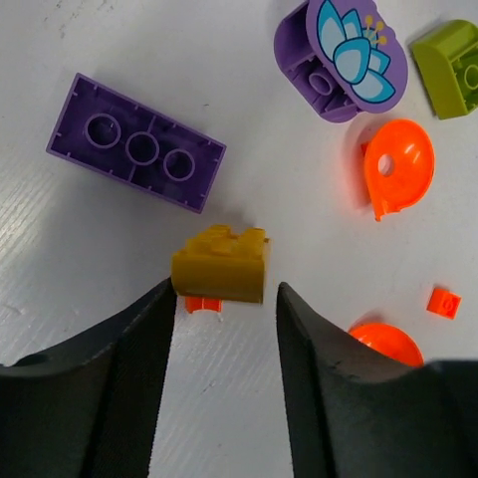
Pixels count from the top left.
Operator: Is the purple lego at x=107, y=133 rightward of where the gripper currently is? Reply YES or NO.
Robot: NO
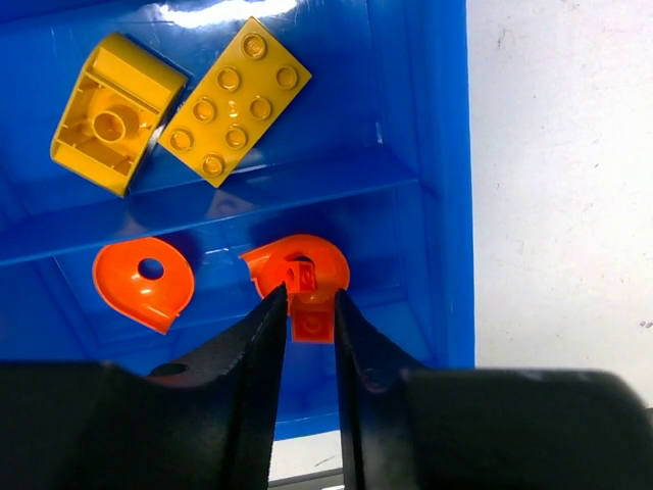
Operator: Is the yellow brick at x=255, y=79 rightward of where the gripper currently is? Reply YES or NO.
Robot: NO
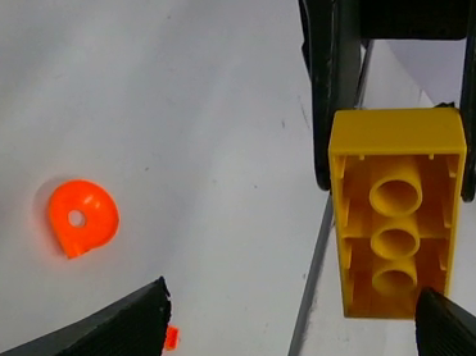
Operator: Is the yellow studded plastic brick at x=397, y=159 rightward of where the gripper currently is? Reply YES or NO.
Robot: YES
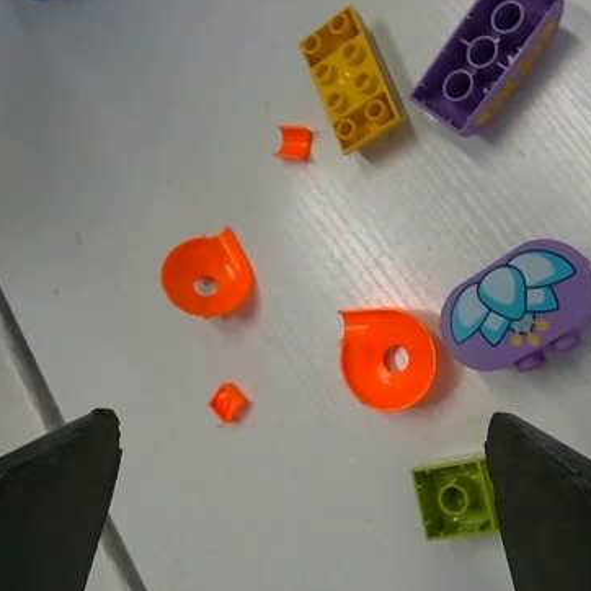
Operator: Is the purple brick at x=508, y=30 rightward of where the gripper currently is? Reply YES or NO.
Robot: YES
